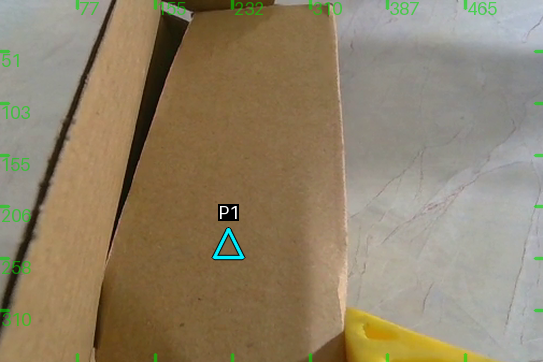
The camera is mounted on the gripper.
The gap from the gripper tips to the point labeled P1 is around 2.3 centimetres.
